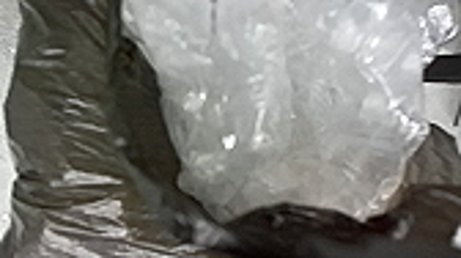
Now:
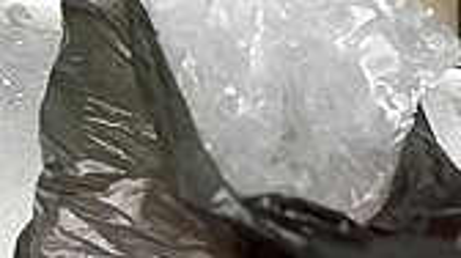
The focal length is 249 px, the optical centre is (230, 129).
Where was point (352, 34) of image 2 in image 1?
out of view
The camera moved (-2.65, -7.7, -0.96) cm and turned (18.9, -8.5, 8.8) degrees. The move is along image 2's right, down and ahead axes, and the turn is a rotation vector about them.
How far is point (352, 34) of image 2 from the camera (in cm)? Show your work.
Match in image 1: out of view, so can't triangulate
Depth ≈ 15.0 cm
